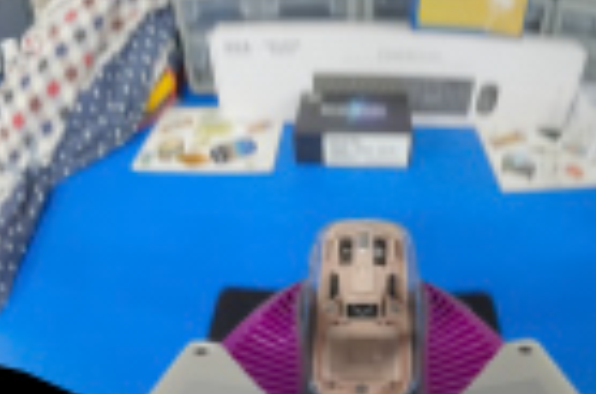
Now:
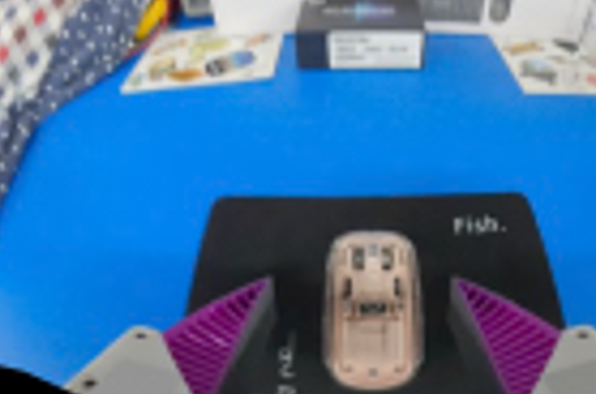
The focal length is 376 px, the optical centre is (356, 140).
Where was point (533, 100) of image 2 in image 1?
[511, 196]
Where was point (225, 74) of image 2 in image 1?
[228, 163]
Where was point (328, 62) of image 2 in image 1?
[323, 159]
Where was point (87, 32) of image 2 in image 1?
[99, 107]
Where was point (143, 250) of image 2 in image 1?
[159, 327]
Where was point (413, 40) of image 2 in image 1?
[401, 143]
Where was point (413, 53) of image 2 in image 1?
[401, 154]
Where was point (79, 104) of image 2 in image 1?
[91, 174]
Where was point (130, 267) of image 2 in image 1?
[149, 340]
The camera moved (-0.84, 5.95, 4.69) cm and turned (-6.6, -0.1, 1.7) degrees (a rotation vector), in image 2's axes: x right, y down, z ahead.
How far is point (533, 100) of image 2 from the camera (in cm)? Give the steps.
Same point in image 1: (511, 196)
Lens distortion: too large to triangulate
Estimated depth ≈ 39.0 cm
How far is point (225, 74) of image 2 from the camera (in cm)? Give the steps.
Same point in image 1: (228, 163)
Lens distortion: too large to triangulate
Estimated depth ≈ 43.3 cm
